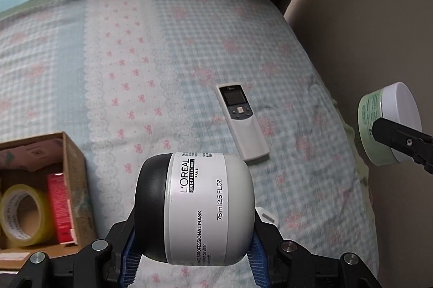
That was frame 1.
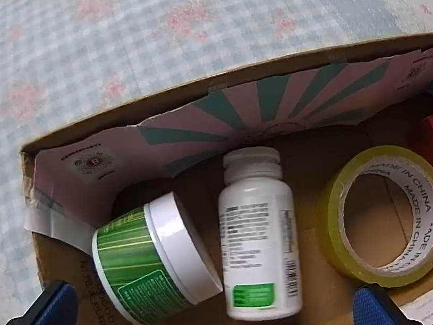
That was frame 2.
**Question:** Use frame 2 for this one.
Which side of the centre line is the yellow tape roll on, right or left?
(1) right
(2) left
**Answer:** 1

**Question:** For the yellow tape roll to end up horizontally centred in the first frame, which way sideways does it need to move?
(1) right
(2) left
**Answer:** 1

